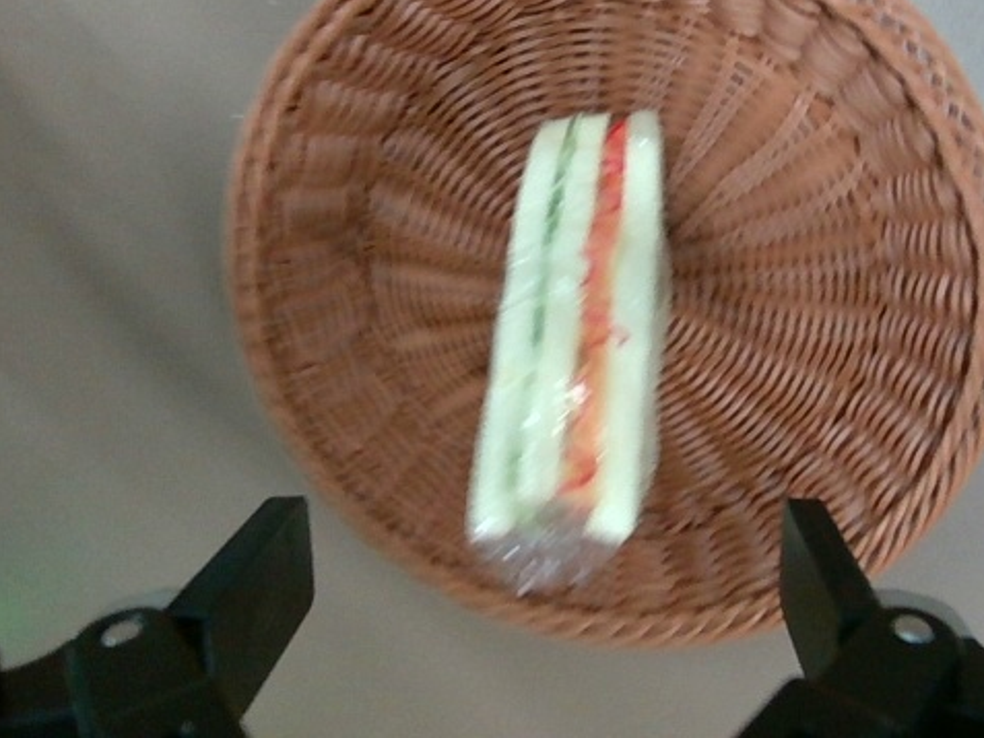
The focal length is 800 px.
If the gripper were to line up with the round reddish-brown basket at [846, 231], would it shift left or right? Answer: Confirmed: right.
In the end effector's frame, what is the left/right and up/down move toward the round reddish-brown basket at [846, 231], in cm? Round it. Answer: It's 10 cm right and 4 cm up.
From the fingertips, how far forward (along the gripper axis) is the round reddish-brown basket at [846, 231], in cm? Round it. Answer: About 15 cm along the axis.
